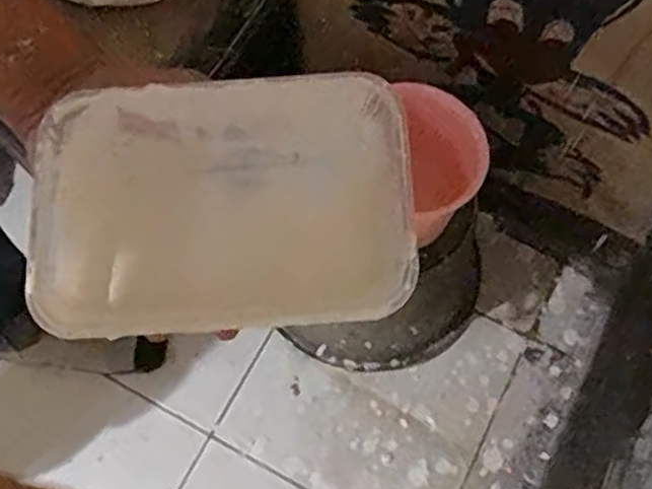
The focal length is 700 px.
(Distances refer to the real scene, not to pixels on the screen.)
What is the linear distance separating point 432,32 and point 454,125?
12.0 cm

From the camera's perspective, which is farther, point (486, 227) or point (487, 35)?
point (486, 227)

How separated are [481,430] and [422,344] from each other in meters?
0.12

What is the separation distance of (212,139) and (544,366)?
0.65 meters

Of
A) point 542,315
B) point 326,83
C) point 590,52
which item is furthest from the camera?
point 542,315

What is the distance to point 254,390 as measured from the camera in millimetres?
885

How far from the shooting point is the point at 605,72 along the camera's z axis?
64.5cm

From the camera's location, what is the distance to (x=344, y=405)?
2.873 feet

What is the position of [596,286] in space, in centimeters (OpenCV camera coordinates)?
(34.9, 5.4, 90.5)

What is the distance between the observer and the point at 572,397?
0.86 metres

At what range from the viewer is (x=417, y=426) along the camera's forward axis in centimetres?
85.7

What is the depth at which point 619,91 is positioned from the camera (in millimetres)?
654

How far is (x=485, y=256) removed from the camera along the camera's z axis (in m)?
0.90

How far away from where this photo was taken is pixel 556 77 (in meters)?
0.67

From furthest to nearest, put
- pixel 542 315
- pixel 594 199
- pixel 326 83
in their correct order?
pixel 542 315, pixel 594 199, pixel 326 83

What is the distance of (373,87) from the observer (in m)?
0.33

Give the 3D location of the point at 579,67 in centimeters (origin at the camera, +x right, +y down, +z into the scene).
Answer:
(23.8, -16.6, 65.3)

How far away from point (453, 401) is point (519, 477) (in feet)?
0.38

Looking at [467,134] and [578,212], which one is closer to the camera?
[467,134]

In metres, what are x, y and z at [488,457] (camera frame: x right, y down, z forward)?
(0.194, 0.254, 0.845)

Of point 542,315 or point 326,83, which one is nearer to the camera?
point 326,83

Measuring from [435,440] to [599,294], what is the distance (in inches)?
11.18

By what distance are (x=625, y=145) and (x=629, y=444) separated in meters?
0.31
